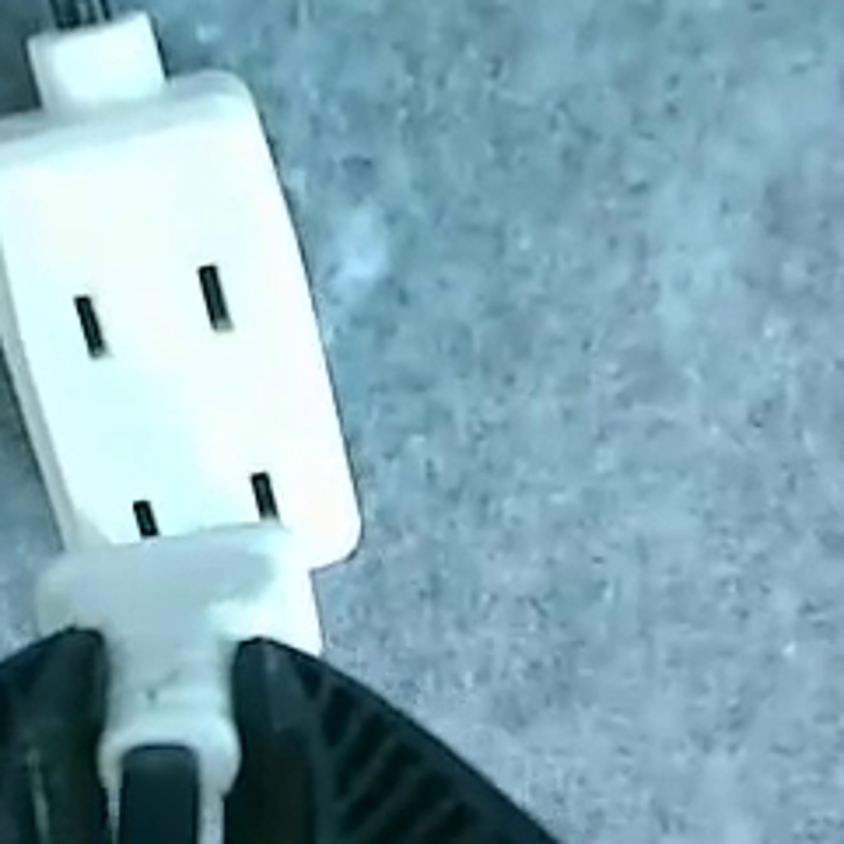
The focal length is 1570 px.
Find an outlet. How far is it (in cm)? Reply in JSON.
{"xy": [166, 348], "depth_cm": 14.9}
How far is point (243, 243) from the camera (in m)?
0.146
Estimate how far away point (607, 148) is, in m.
0.164
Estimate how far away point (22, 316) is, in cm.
14.7
